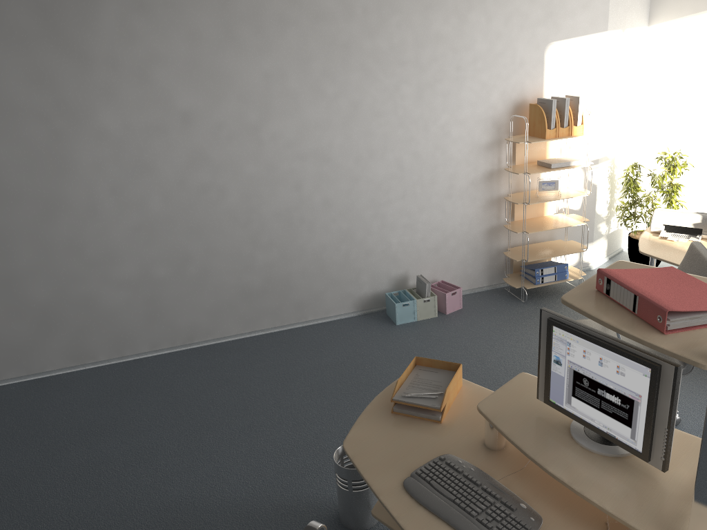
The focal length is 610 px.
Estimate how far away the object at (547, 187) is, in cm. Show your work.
Edges: (537, 188), (560, 188)
Physical span ≈ 19.7 cm
Span in the image = 560 − 537 = 23 px
Distance from the camera = focal length × physical span ÷ span in the image = 610 × 19.7 ÷ 23 = 522.5 cm
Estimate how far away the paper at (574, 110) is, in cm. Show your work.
Edges: (572, 95), (577, 126)
Physical span ≈ 25.4 cm
Span in the image = √((577 − 572)² + (126 − 95)²) = 31 px
Distance from the camera = focal length × physical span ÷ span in the image = 610 × 25.4 ÷ 31 = 499.8 cm
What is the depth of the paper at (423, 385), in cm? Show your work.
Edges: (395, 394), (442, 406)
Physical span ≈ 21.3 cm
Span in the image = √((442 − 395)² + (406 − 394)²) = 49 px
Distance from the camera = focal length × physical span ÷ span in the image = 610 × 21.3 ÷ 49 = 265.2 cm
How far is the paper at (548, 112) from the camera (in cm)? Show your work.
Edges: (549, 98), (549, 129)
Physical span ≈ 25.1 cm
Span in the image = 129 − 98 = 31 px
Distance from the camera = focal length × physical span ÷ span in the image = 610 × 25.1 ÷ 31 = 493.9 cm
